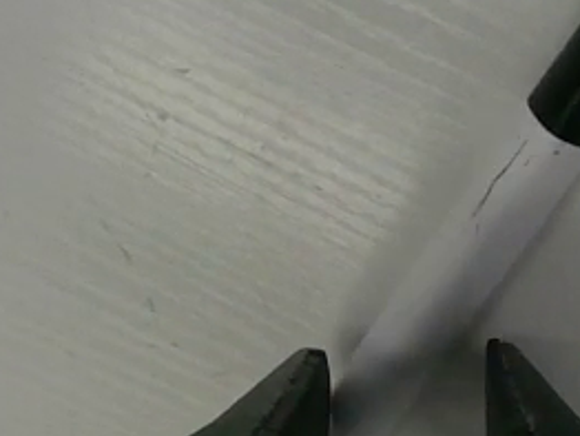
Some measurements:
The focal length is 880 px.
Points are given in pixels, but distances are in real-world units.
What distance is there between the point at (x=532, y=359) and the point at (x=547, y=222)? 0.025 m
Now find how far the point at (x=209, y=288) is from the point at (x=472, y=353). 0.049 m
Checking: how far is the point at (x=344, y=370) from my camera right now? 0.159 m
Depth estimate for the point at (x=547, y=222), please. 0.136 m
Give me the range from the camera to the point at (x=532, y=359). 0.144 m
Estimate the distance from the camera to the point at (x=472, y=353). 0.148 m
